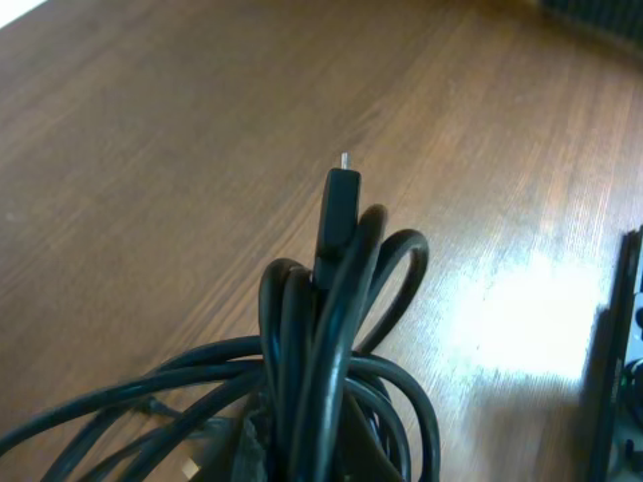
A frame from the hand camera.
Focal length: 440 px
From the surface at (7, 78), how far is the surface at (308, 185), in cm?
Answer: About 34.8 cm.
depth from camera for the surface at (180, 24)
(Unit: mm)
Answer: Depth: 545 mm.
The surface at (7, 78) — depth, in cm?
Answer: Depth: 46.1 cm.
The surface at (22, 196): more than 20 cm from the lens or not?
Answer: yes
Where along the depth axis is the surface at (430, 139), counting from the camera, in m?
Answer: The camera is 0.522 m from the surface at (430, 139).
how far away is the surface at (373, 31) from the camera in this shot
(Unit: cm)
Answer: That's 60.3 cm.
